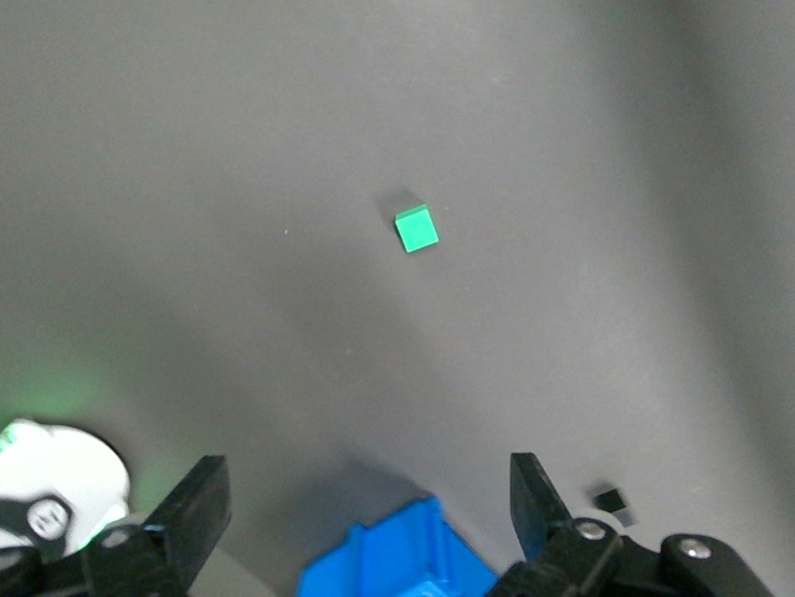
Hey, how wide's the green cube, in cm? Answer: Somewhere near 3.7 cm.
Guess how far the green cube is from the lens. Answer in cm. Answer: Looks like 51.6 cm.
